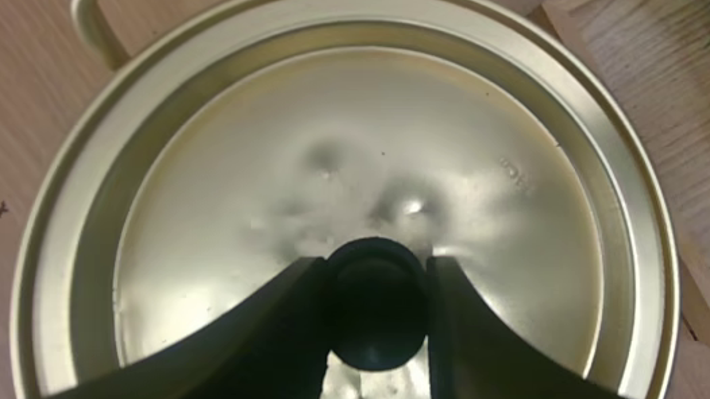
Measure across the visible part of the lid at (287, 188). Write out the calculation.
Physical size ≈ 16.3 cm
Endpoints: (45, 185), (659, 195)
Size in the image = sqrt((659 - 45)^2 + (195 - 185)^2) = 614 px
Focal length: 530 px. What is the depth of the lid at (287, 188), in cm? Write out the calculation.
Distance = focal length * physical size / size in the image = 530 * 16.3 / 614 = 14.1 cm
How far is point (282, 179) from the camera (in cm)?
14.0
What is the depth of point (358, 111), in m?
0.144
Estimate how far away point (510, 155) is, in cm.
14.9
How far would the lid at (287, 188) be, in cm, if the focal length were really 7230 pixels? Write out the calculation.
Distance = focal length * physical size / size in the image = 7230 * 16.3 / 614 = 191.9 cm
